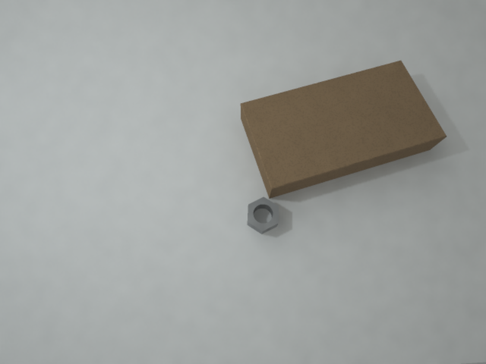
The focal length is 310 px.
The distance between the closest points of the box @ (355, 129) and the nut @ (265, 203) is 0.6 cm.
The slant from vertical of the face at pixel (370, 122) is 90°.
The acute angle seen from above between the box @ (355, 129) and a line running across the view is 17°.
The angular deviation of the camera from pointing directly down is 20°.
